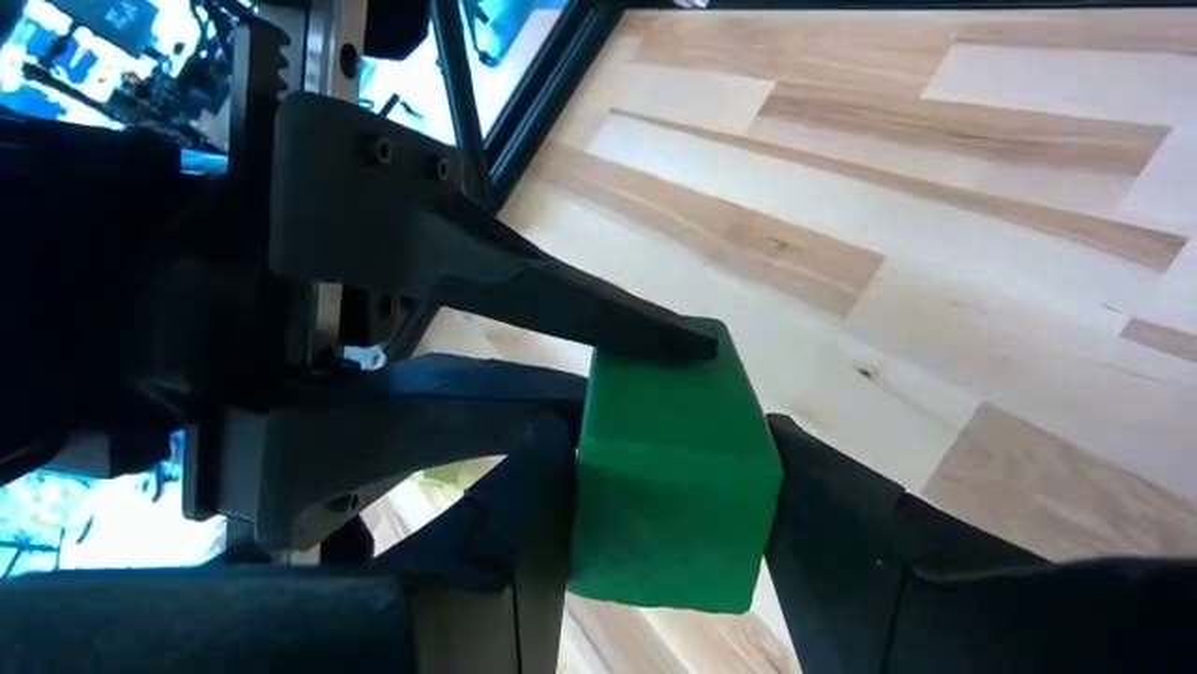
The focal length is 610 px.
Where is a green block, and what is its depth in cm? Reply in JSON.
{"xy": [679, 465], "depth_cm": 8.7}
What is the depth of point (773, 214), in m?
0.356
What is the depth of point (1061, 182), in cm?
25.8
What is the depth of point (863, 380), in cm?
28.4
